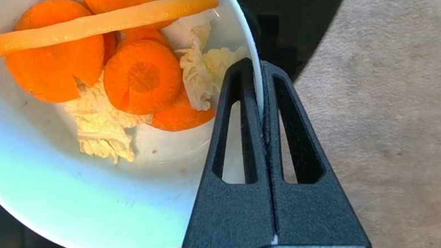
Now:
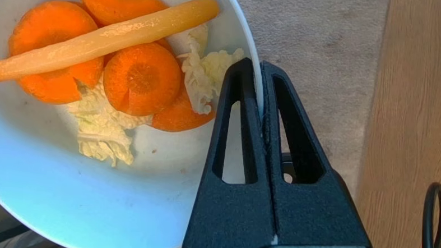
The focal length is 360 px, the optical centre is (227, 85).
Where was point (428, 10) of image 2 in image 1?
out of view
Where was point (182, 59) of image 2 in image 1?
moved
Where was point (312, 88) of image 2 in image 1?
[436, 180]
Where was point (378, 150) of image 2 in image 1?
out of view
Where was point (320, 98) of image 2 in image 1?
out of view
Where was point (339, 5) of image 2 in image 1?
out of view
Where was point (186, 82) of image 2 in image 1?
moved
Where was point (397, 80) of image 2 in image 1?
out of view
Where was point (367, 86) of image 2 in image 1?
out of view
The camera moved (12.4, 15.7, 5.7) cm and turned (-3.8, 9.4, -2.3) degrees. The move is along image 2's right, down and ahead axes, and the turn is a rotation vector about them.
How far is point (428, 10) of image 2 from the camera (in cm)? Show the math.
Match in image 1: out of view, so can't triangulate
Depth: about 75.7 cm
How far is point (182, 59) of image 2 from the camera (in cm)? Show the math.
Match in image 1: it moved, so can't triangulate
Depth: about 14.5 cm
